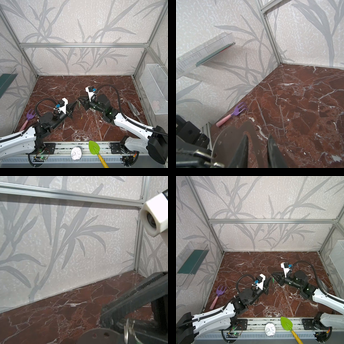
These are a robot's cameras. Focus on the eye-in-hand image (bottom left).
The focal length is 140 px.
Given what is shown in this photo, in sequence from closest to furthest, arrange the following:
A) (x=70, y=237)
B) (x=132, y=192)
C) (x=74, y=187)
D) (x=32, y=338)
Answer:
(x=32, y=338) → (x=74, y=187) → (x=70, y=237) → (x=132, y=192)

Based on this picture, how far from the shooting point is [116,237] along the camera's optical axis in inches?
31.65

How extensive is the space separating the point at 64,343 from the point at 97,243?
44.6 cm

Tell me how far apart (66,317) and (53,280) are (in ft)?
0.655

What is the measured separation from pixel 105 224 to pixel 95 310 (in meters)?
0.402

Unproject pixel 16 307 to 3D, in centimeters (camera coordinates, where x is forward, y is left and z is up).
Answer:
(66.0, 24.5, -17.3)

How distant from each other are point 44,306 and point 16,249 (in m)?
0.221

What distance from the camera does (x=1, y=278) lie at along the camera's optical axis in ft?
2.037

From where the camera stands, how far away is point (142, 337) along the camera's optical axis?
11.3cm

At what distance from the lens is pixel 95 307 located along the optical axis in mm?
587

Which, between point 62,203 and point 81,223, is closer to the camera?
point 62,203

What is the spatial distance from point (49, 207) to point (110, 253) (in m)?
0.369

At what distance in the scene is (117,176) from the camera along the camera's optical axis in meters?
0.696

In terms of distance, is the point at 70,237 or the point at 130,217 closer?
the point at 70,237

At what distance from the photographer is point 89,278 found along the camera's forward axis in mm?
801

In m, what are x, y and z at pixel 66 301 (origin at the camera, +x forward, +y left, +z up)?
(0.641, 0.063, -0.158)

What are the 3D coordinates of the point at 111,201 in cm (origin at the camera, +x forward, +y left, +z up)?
(69.1, -13.4, 26.2)

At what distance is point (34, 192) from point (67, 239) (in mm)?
205

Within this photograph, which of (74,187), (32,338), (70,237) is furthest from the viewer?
(70,237)

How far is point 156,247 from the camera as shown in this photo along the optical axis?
768 millimetres

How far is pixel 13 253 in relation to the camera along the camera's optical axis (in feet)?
2.012

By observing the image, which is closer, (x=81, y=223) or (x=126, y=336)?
(x=126, y=336)

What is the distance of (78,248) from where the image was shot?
0.720 meters
